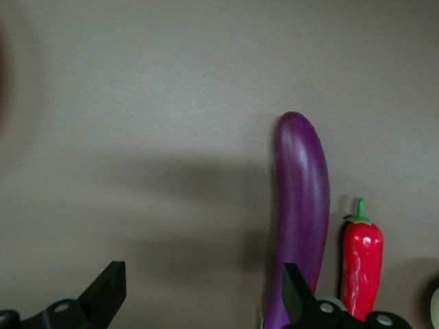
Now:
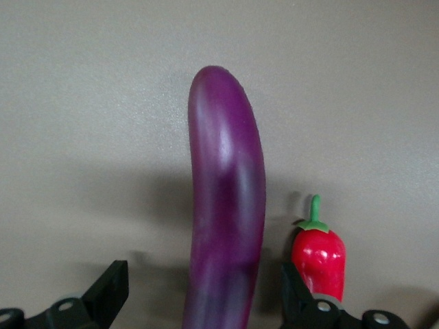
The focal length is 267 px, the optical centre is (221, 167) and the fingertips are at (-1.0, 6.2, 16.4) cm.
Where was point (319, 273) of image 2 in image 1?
[365, 253]
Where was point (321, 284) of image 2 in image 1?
[366, 261]
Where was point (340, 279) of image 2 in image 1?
[380, 257]
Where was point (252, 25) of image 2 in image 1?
[316, 73]
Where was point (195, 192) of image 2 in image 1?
[281, 198]
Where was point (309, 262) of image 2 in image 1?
[357, 246]
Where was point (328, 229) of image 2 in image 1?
[371, 223]
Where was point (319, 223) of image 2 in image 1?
[364, 218]
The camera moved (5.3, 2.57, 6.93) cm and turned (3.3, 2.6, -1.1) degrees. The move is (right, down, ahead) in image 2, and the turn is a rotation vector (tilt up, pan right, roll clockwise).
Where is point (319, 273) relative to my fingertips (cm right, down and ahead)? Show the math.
In image 1: (365, 253)
Lens distortion: small
With the camera's turn undone = (365, 253) rotated by (-3.3, -2.6, 1.1) degrees = (351, 271)
Shift in x = 351 - 319 = 32 px
Pixels from centre = 351 - 221 = 130 px
Depth = (focal length * move right - pixels from centre * move ahead) / shift = (267 * 5.3 - 130 * 6.93) / 32 = (1415.1 - 900.9) / 32 = 514.2 / 32 = 16.1 cm
Right of the camera = (x - centre x) * depth / focal length = (319 - 221) * 16.1 / 267 = 5.9 cm
Down from the camera = (y - centre y) * depth / focal length = (273 - 167) * 16.1 / 267 = 6.4 cm
Offset = (right, down, depth) - fingertips = (5.9, 6.4, 16.1) - (-1.0, 6.2, 16.4) = (6.9, 0.2, -0.3) cm
Between the fingers? no
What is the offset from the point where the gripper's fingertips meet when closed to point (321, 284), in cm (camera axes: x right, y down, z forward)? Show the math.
In image 1: (366, 261)
Lens distortion: small
With the camera's turn undone = (366, 261) rotated by (-3.3, -2.6, 1.1) degrees = (352, 279)
Shift in x = 352 - 321 = 31 px
Pixels from centre = 352 - 221 = 131 px
Depth = (focal length * move right - pixels from centre * move ahead) / shift = (267 * 5.3 - 131 * 6.93) / 31 = (1415.1 - 907.83) / 31 = 507.27 / 31 = 16.4 cm
Right of the camera = (x - centre x) * depth / focal length = (321 - 221) * 16.4 / 267 = 6.1 cm
Down from the camera = (y - centre y) * depth / focal length = (284 - 167) * 16.4 / 267 = 7.2 cm
Offset = (right, down, depth) - fingertips = (6.1, 7.2, 16.4) - (-1.0, 6.2, 16.4) = (7.1, 1.0, 0.0) cm
Between the fingers? no
